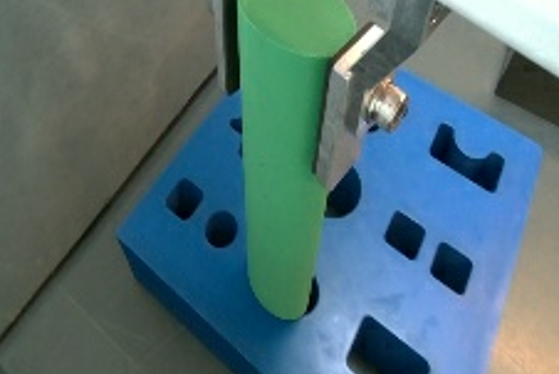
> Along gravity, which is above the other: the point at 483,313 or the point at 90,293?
the point at 483,313
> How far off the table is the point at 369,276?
2.0 inches
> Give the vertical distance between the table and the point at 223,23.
7.5 inches
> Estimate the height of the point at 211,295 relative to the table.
2.0 inches
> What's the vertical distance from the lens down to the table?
10.9 inches
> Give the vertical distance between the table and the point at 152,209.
2.0 inches
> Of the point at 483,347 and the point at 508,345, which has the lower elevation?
the point at 508,345
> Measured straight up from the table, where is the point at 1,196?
1.9 inches
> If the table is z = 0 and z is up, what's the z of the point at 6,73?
3.4 inches
